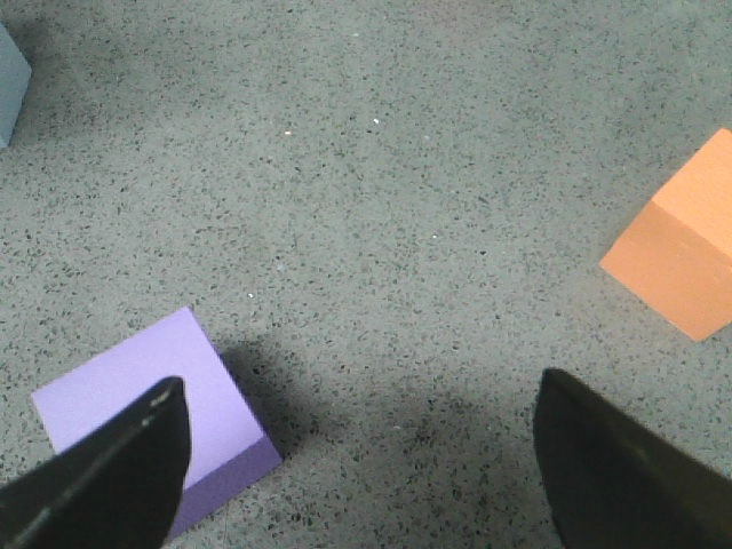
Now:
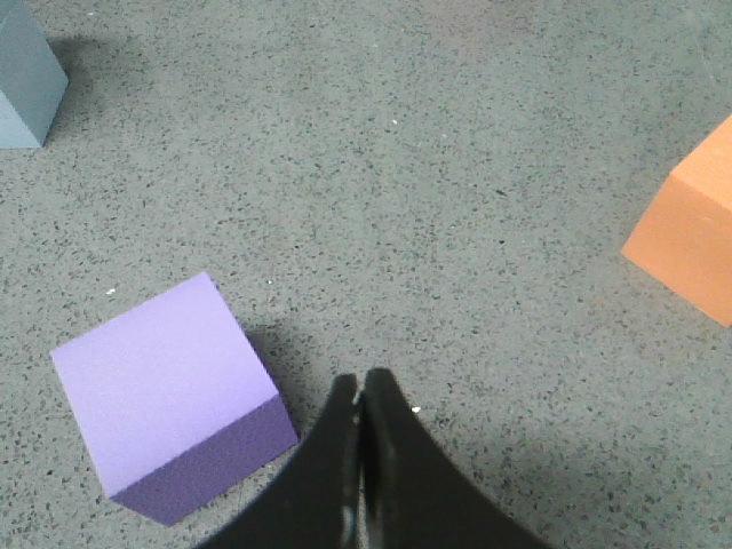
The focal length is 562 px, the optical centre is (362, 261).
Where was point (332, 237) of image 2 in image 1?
[313, 247]
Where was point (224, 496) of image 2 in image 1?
[211, 518]
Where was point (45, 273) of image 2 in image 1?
[18, 287]
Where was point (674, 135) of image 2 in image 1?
[655, 139]
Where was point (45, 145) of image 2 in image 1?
[11, 144]
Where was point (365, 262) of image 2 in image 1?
[347, 274]
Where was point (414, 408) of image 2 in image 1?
[396, 427]
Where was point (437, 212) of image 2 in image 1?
[419, 220]
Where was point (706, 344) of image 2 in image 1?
[676, 359]
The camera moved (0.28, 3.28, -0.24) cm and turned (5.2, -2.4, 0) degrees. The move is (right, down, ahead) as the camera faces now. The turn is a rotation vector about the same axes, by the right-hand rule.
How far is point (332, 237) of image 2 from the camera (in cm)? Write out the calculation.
Match in image 1: (313, 247)
Lens distortion: small
Corrected for the turn = (313, 247) rotated by (-5.2, 2.4, 0) degrees = (337, 298)
Shift in y = 298 - 237 = 61 px
Pixels from centre = 298 - 261 = 37 px
Depth = (focal length × move down - pixels from centre × move ahead) / shift = (562 × 3.28 - 37 × (-0.24)) / 61 = (1843.36 - (-8.88)) / 61 = 1852.24 / 61 = 30.4 cm
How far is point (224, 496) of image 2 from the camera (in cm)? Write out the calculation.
Match in image 1: (211, 518)
Lens distortion: small
Corrected for the turn = (211, 518) rotated by (-5.2, 2.4, 0) degrees = (229, 579)
Shift in y = 579 - 496 = 83 px
Pixels from centre = 579 - 261 = 318 px
Depth = (focal length × move down - pixels from centre × move ahead) / shift = (562 × 3.28 - 318 × (-0.24)) / 83 = (1843.36 - (-76.32)) / 83 = 1919.68 / 83 = 23.1 cm
